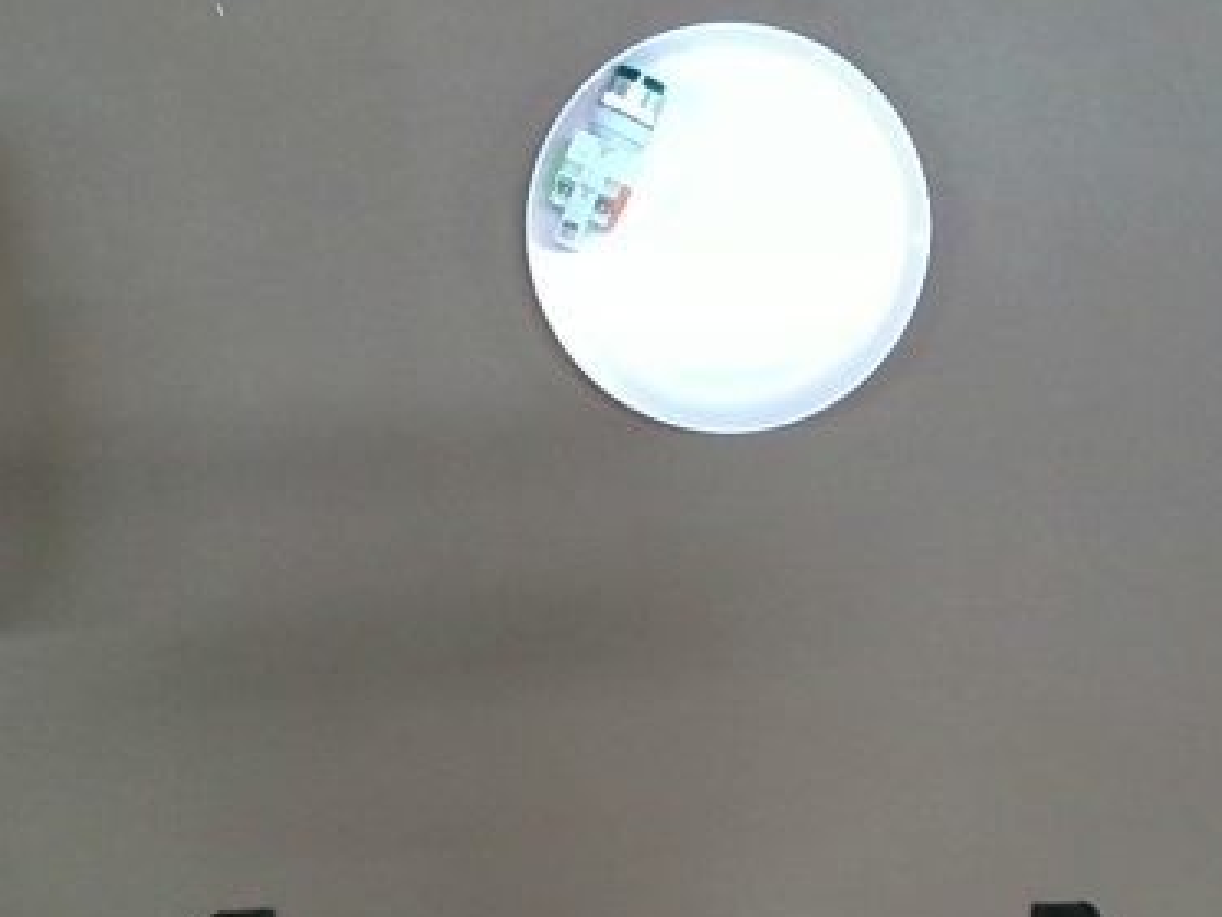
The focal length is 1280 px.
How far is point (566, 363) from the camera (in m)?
0.606
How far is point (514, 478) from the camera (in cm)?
61.5
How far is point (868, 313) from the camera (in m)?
0.598
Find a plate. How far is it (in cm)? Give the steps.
Pixel: (750, 284)
Edge pixels: (727, 24), (727, 432)
Span in the image = 432 - 24 = 408 px
Actual span: about 18.5 cm
Depth = focal length * actual span / span in the image = 1280 * 18.5 / 408 = 58.0 cm
